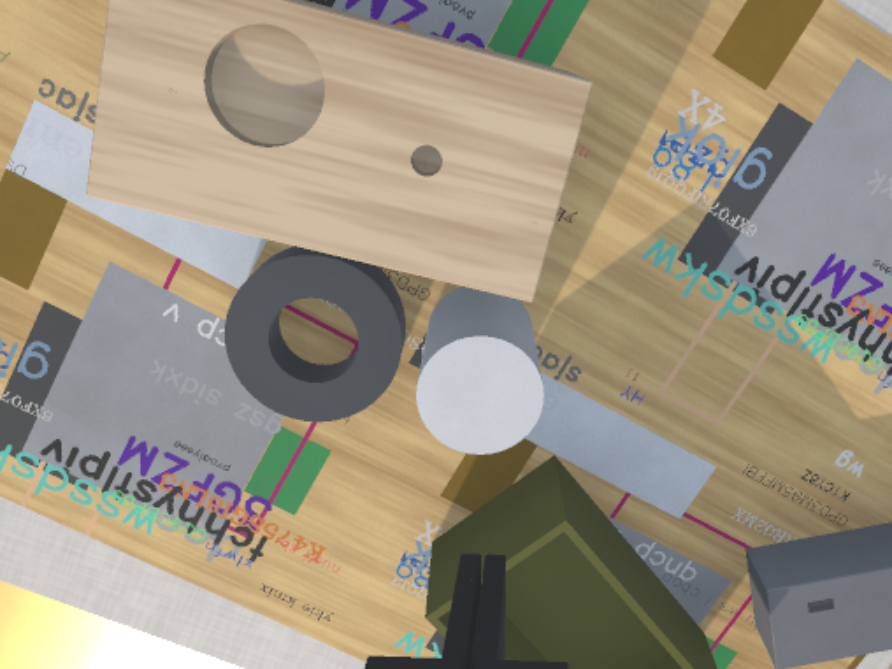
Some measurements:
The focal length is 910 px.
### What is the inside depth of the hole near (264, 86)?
about 0.7cm

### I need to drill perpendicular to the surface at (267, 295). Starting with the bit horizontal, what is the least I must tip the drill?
about 90 degrees

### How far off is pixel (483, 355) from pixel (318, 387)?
about 7.9cm

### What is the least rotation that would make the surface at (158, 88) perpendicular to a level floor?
about 90 degrees

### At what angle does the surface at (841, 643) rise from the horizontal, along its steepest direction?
about 0 degrees

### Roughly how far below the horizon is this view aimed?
about 72 degrees

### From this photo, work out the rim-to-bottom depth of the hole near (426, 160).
about 0.8cm

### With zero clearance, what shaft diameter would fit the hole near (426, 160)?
about 0.9cm

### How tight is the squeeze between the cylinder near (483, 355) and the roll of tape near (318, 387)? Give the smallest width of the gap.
about 0.8cm

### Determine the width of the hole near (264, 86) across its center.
about 3.2cm

